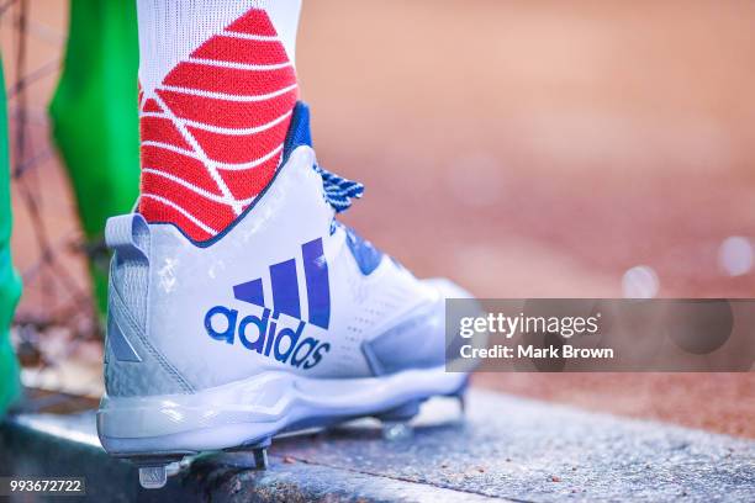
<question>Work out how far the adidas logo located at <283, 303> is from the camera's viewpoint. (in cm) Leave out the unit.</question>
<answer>84.0</answer>
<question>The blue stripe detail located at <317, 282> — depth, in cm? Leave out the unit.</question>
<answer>86.1</answer>
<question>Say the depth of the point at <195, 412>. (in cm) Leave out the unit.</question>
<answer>79.6</answer>
